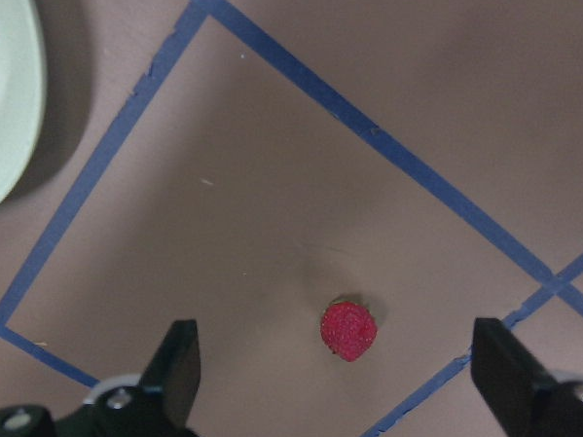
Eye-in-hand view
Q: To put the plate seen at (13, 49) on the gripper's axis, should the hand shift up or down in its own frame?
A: up
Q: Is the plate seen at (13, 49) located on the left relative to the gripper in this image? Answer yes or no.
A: Yes
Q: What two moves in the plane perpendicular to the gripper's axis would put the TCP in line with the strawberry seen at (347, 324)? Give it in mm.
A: right 12 and down 35
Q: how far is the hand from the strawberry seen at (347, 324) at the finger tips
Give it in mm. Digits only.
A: 90
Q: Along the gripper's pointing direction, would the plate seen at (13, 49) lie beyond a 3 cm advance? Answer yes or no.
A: Yes
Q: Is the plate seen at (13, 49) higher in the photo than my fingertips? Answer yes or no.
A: Yes
